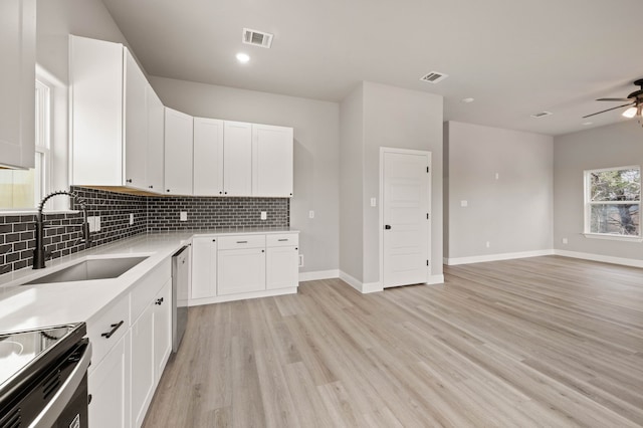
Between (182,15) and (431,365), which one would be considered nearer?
(431,365)

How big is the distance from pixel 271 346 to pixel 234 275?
1.27 m

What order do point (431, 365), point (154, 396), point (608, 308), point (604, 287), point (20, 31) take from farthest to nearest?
1. point (604, 287)
2. point (608, 308)
3. point (431, 365)
4. point (154, 396)
5. point (20, 31)

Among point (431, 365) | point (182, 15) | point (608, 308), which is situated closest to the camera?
point (431, 365)

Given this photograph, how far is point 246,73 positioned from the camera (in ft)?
11.3

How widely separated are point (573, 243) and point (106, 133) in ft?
29.3

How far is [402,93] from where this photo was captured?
3941 millimetres

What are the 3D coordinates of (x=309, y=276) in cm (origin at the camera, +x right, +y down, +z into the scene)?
(-19, 103, 424)

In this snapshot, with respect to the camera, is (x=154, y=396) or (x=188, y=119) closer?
(x=154, y=396)

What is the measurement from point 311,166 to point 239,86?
62.5 inches

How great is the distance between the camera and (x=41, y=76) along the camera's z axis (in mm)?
1626

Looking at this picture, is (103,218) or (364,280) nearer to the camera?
(103,218)

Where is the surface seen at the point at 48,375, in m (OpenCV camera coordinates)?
(-0.65, 0.38, 0.61)

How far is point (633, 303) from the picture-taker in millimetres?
3277

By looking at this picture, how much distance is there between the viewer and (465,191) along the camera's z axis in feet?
18.3

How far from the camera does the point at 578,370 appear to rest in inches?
77.6

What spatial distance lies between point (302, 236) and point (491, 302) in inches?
109

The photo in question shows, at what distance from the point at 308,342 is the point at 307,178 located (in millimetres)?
2585

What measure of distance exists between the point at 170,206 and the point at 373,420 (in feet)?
11.3

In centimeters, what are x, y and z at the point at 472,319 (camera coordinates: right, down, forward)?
(167, 117, 284)

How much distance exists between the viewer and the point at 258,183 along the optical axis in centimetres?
364

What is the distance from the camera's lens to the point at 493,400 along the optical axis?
1664mm

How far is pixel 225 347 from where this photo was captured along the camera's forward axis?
2277 mm
